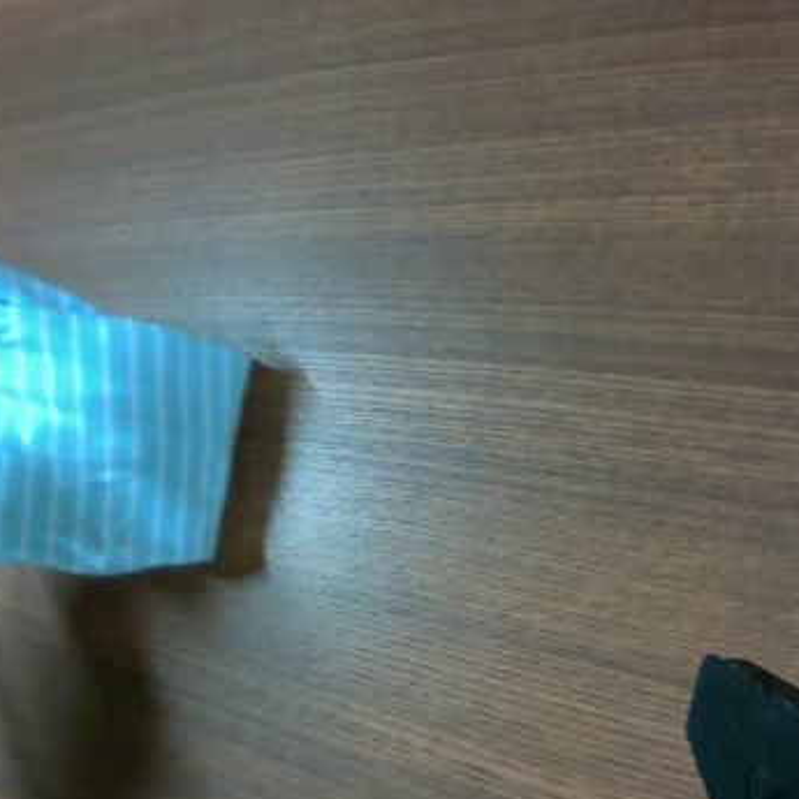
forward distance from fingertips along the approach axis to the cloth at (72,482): 18 centimeters.
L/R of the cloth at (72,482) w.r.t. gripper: Left.
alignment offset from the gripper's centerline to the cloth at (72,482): Left: 11 centimeters, then down: 7 centimeters.
